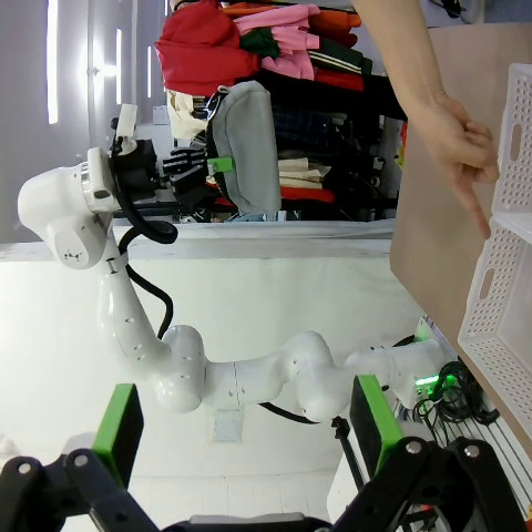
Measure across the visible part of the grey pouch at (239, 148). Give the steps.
Actual size ≈ 10.2 cm
Opposite edges: (208, 152), (274, 145)
Size in the image = sqrt((274 - 208)^2 + (152 - 145)^2) = 66 px
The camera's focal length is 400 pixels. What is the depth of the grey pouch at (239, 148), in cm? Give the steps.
Distance = focal length * actual size / size in the image = 400 * 10.2 / 66 = 61.8 cm
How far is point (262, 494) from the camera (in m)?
2.504
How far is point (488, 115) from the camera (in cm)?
54.3
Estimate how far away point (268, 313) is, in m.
1.990
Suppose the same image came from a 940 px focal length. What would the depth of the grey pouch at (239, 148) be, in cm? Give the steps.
Distance = focal length * actual size / size in the image = 940 * 10.2 / 66 = 145.3 cm
